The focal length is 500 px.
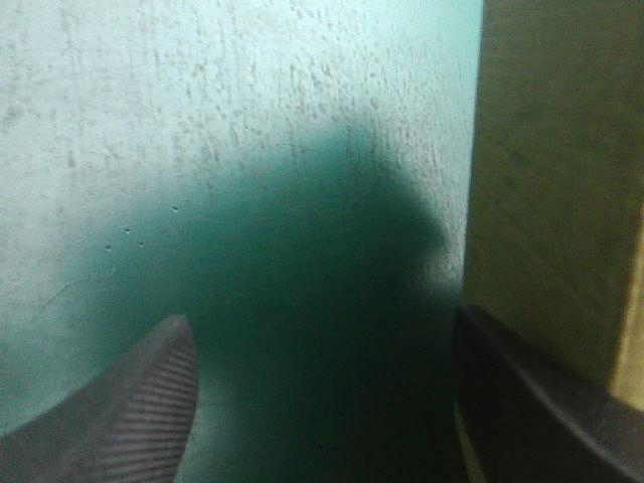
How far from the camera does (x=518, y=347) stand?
94 mm

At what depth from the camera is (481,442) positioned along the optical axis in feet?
0.338

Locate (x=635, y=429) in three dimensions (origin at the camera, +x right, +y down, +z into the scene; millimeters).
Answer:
(43, 29, 69)

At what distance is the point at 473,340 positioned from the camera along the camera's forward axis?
10.4 cm

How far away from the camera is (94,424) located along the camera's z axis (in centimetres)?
7.3

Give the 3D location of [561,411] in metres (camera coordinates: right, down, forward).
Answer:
(0.036, 0.029, 0.074)

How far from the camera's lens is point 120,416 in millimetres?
78

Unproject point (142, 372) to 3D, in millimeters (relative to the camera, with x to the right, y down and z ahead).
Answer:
(-31, 28, 90)

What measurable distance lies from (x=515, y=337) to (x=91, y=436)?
0.076 metres

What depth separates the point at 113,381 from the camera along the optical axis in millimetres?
87

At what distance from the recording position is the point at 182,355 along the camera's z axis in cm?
11.0

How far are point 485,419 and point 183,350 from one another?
65mm

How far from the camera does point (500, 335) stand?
0.099m

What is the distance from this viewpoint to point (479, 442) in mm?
104

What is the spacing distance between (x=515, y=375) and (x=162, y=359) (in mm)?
65

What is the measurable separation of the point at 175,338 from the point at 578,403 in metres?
0.077
